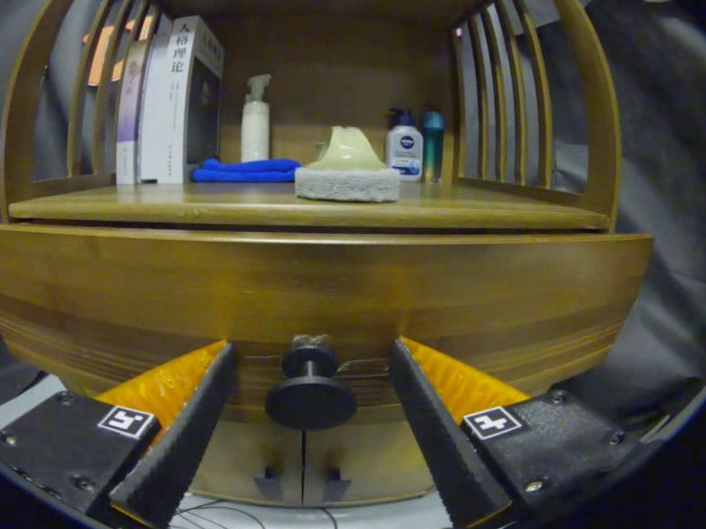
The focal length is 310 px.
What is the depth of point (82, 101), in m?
0.243
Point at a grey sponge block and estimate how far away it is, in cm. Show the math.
Pixel: (321, 184)
Edges: (295, 184), (398, 185)
Apparent size = sqrt((398 - 295)^2 + (185 - 184)^2) = 103 px
True size ≈ 6.6 cm
Distance = focal length * true size / apparent size = 310 * 6.6 / 103 = 19.9 cm
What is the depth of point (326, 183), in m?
0.187
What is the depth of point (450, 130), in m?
0.494
